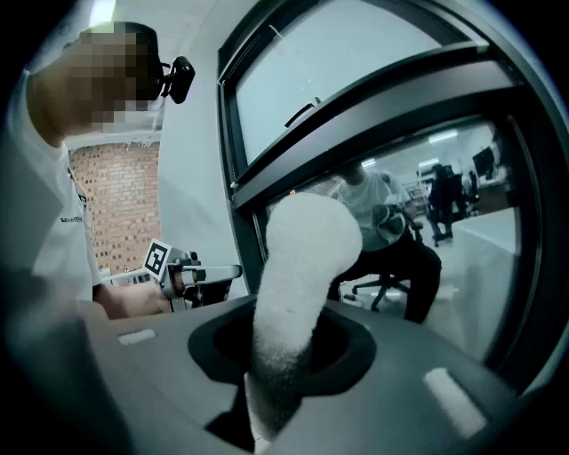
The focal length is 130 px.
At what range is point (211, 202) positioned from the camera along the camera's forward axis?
50.6 cm

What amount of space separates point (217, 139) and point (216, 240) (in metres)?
0.500

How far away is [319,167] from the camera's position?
315mm

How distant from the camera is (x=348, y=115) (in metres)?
0.199

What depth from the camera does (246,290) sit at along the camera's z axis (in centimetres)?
52.9

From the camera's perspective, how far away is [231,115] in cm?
54.7

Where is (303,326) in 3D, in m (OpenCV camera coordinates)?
(0.011, 0.058, 0.068)

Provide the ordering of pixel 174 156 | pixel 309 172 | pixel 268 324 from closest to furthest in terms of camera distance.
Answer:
pixel 268 324, pixel 309 172, pixel 174 156

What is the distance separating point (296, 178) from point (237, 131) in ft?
1.537

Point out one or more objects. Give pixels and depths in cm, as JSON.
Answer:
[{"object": "cloth", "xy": [298, 275], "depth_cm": 7.0}]

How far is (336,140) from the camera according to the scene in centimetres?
22.6

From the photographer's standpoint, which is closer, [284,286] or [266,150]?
[284,286]

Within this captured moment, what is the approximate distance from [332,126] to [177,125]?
69.2 centimetres

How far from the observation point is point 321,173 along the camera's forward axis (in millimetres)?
355

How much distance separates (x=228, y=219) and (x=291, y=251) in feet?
1.729

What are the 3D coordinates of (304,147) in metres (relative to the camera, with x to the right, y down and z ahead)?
(0.043, -0.181, 0.278)

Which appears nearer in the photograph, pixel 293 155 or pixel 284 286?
pixel 284 286

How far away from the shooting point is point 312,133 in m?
0.258
